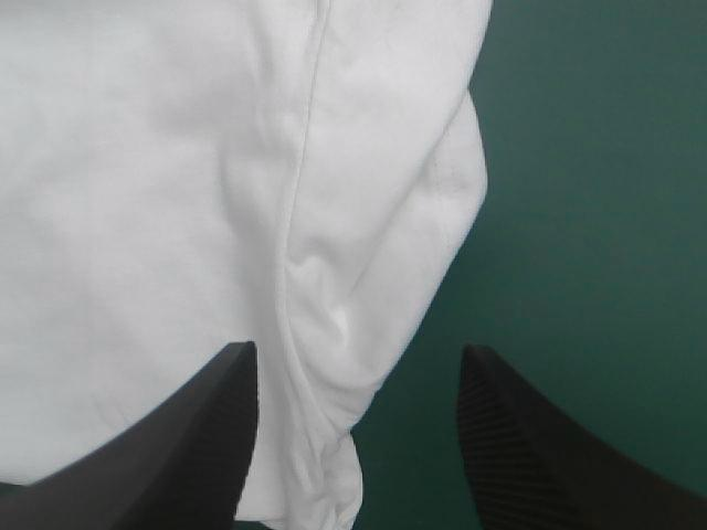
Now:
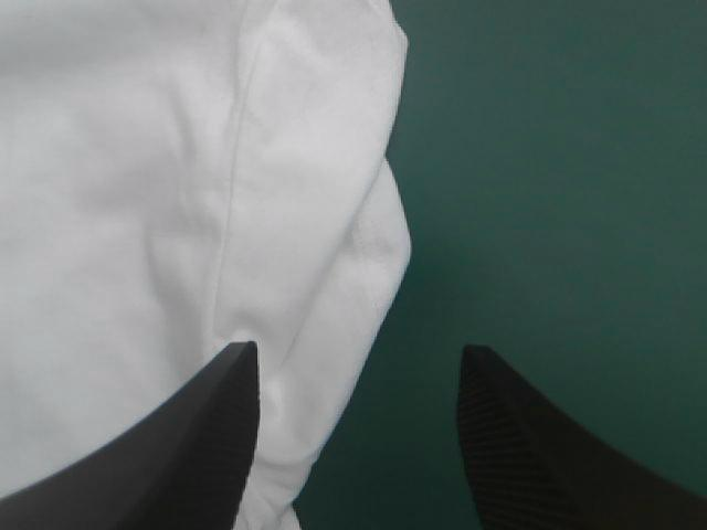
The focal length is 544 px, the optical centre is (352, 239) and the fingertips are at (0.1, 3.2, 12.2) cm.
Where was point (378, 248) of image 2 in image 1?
[454, 184]
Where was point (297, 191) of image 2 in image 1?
[376, 117]
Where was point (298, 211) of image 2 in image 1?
[376, 139]
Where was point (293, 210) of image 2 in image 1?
[371, 137]
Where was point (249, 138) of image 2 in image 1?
[329, 58]
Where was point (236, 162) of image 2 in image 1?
[316, 84]
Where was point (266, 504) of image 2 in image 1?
[329, 424]
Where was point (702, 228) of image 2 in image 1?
out of view
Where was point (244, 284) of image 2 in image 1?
[318, 210]
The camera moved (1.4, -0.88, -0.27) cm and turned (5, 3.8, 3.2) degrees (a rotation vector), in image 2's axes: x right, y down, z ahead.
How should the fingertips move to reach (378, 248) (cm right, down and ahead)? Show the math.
Match in image 1: (454, 184)
Lens distortion: small
With the camera's turn undone = (454, 184) rotated by (-5, -3.8, -3.2) degrees = (415, 227)
Disparity in x = 415 − 378 = 37 px
Pixels from centre = 415 − 352 = 63 px
Depth = (focal length × move right − pixels from centre × move ahead) / disparity = (544 × 1.4 − 63 × (-0.27)) / 37 = (761.6 − (-17.01)) / 37 = 778.61 / 37 = 21.0 cm
Right of the camera = (x − centre x) × depth / focal length = (378 − 352) × 21.0 / 544 = 1.0 cm
Down from the camera = (y − centre y) × depth / focal length = (248 − 239) × 21.0 / 544 = 0.3 cm
From the fingertips = (right, down, depth) − fingertips = (1.0, 0.3, 21.0) − (0.1, 3.2, 12.2) = (0.9, -2.9, 8.8) cm
Between the fingers? no
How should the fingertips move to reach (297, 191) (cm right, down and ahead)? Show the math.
Match in image 1: (376, 117)
Lens distortion: small
With the camera's turn undone = (376, 117) rotated by (-5, -3.8, -3.2) degrees = (334, 166)
Disparity in x = 334 − 297 = 37 px
Pixels from centre = 334 − 352 = -18 px
Depth = (focal length × move right − pixels from centre × move ahead) / disparity = (544 × 1.4 − (-18) × (-0.27)) / 37 = (761.6 − 4.86) / 37 = 756.74 / 37 = 20.5 cm
Right of the camera = (x − centre x) × depth / focal length = (297 − 352) × 20.5 / 544 = -2.1 cm
Down from the camera = (y − centre y) × depth / focal length = (191 − 239) × 20.5 / 544 = -1.8 cm
From the fingertips = (right, down, depth) − fingertips = (-2.1, -1.8, 20.5) − (0.1, 3.2, 12.2) = (-2.2, -5.0, 8.3) cm
Between the fingers? no
